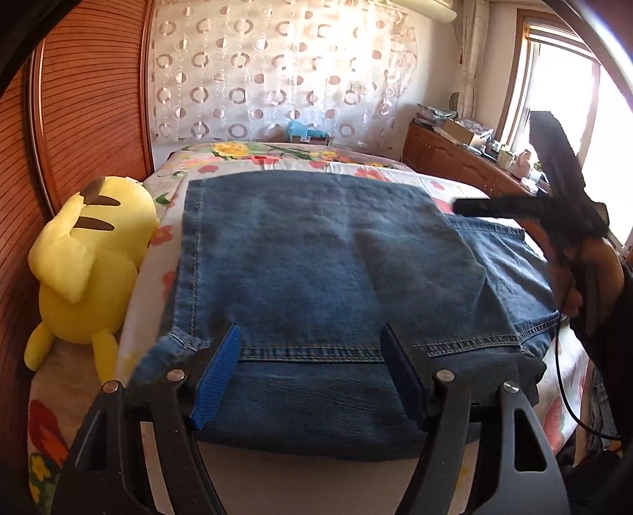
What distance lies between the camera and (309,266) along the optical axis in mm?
173

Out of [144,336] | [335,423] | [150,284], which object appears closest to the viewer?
[335,423]

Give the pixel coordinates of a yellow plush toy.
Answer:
[87,269]

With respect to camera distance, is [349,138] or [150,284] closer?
[150,284]

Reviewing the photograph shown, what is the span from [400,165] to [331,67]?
1007mm

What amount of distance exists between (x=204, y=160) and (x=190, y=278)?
1.053 m

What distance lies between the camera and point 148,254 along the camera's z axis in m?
0.200

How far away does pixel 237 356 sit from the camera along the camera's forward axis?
10.6 cm

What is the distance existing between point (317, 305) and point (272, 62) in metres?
2.018

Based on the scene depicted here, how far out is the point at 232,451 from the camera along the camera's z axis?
0.100 meters

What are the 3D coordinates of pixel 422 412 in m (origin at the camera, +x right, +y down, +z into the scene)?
(0.035, 0.045, 0.061)

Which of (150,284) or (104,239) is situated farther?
(104,239)

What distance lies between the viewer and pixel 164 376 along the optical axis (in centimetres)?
6.7

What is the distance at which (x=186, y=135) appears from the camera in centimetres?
162.5

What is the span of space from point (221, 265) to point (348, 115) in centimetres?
208.8

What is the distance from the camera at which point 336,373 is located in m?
0.120

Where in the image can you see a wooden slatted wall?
(91, 99)

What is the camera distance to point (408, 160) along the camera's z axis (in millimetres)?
2018

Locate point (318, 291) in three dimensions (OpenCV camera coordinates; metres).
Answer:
(0.005, 0.016, 0.161)

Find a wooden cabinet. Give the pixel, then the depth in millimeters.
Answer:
(447, 155), 1537 millimeters
